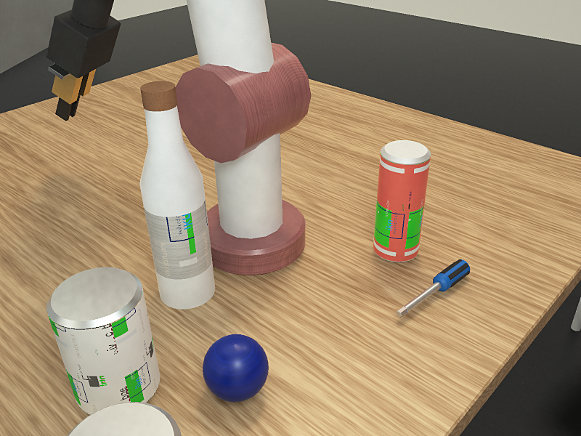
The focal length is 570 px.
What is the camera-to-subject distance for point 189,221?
550 mm

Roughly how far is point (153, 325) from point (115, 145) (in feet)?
1.48

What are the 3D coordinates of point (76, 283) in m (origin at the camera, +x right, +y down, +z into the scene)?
(-0.174, 0.053, 0.466)

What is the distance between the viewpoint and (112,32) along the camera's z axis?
2.448ft

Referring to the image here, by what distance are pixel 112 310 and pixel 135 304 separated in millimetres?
19

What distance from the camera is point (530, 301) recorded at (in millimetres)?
604

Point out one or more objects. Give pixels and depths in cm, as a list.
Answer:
- ball (235,368): 46.8 cm
- screwdriver (439,284): 60.9 cm
- can (401,200): 61.3 cm

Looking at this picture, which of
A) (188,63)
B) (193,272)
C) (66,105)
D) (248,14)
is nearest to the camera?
(248,14)

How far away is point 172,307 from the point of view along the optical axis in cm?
60.3

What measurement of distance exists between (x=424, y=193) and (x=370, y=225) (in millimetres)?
121

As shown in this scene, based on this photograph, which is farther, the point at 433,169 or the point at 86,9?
the point at 433,169

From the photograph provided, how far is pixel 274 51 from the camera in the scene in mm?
589

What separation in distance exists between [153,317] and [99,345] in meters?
0.15

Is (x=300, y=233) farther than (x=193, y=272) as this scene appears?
Yes

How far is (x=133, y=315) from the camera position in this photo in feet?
1.47

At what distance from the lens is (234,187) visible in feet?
2.02

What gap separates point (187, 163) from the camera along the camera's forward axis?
1.746 feet

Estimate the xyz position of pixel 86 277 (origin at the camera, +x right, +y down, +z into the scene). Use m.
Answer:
(-0.169, 0.049, 0.473)
